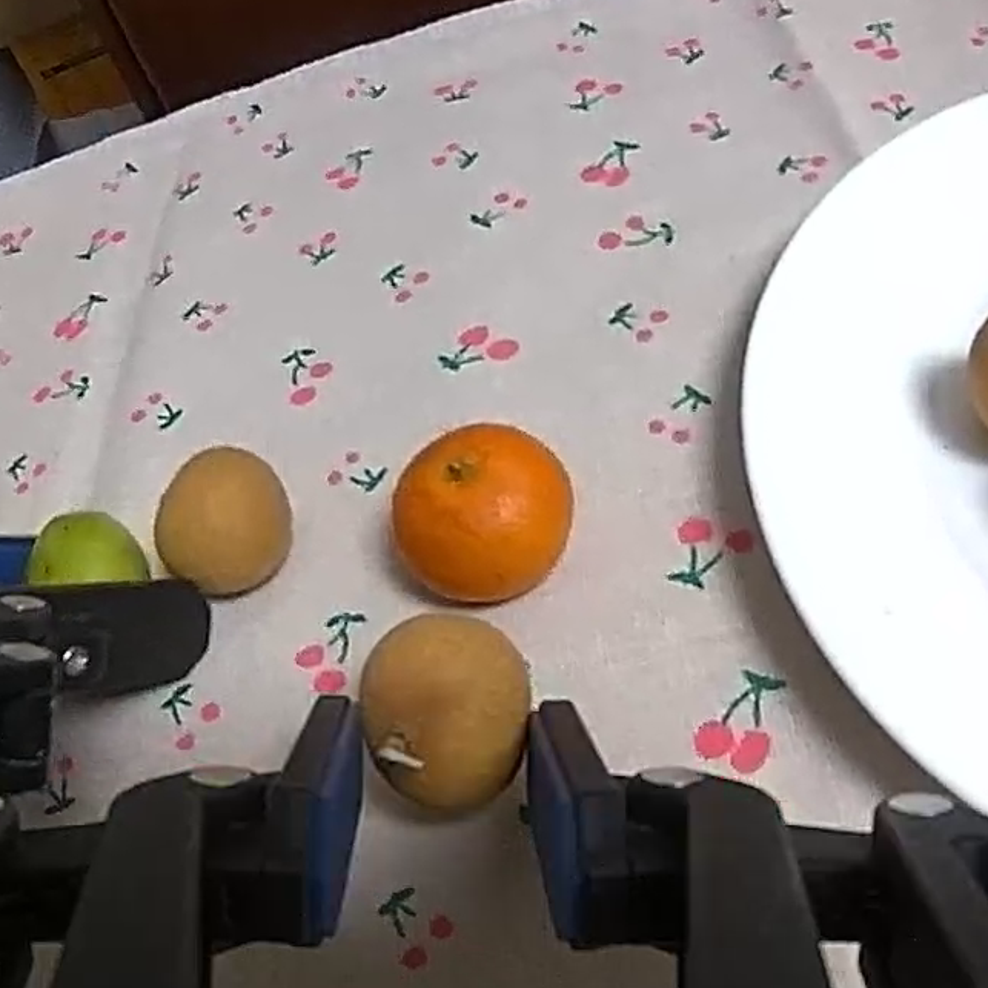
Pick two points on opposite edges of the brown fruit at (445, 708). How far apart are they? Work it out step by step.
Actual span ≈ 2.8 cm
Edge pixels: (445, 613), (445, 819)
Span in pixels = 819 - 613 = 206 px
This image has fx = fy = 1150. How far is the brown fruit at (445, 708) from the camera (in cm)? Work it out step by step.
Depth = focal length × actual span / span in pixels = 1150 × 2.8 / 206 = 15.6 cm
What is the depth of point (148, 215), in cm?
34.1
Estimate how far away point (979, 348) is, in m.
0.181
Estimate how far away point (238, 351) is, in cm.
28.1
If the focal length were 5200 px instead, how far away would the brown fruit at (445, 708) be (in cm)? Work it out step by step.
Depth = focal length × actual span / span in pixels = 5200 × 2.8 / 206 = 70.7 cm
